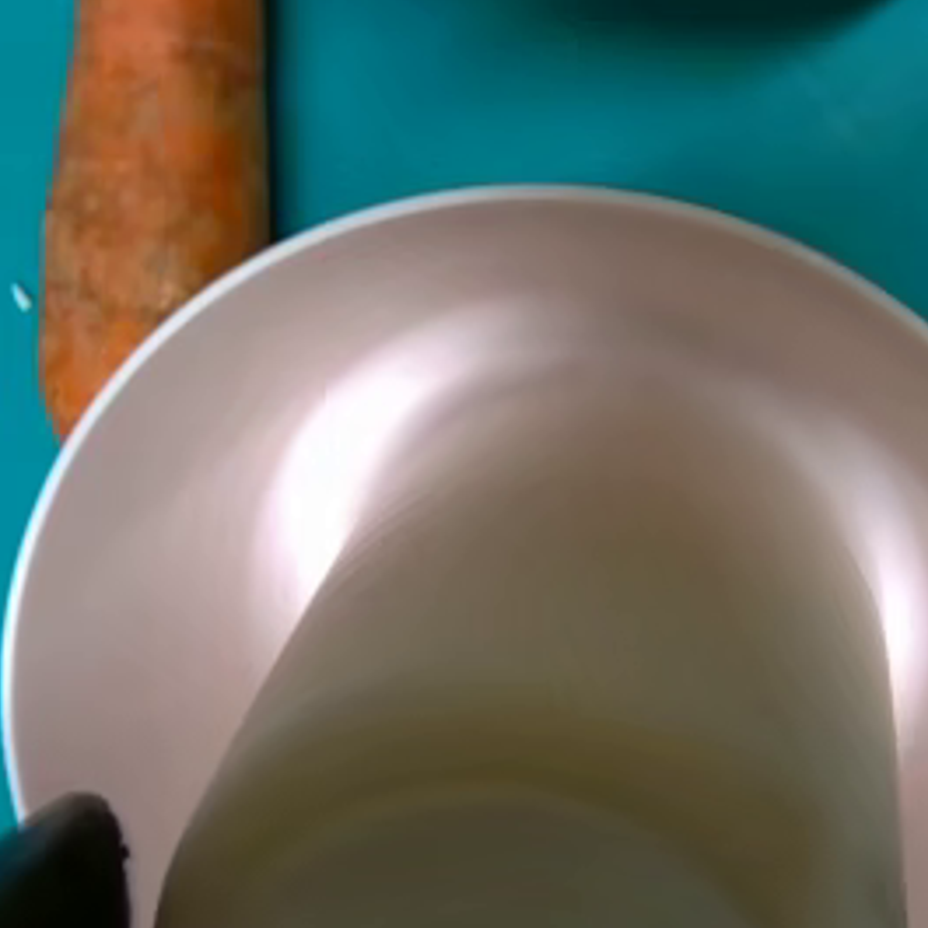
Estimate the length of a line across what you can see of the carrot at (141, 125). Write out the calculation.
Real size ~ 2.4 cm
Edges: (63, 121), (262, 133)
Size in the image = sqrt((262 - 63)**2 + (133 - 121)**2) = 199 px
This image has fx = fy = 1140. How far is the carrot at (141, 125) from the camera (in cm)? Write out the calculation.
Distance = focal length * real size / size in the image = 1140 * 2.4 / 199 = 13.7 cm
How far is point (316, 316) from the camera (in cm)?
12.1
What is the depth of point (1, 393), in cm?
17.1
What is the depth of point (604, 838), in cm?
8.5
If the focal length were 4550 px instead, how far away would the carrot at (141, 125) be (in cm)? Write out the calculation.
Distance = focal length * real size / size in the image = 4550 * 2.4 / 199 = 54.9 cm
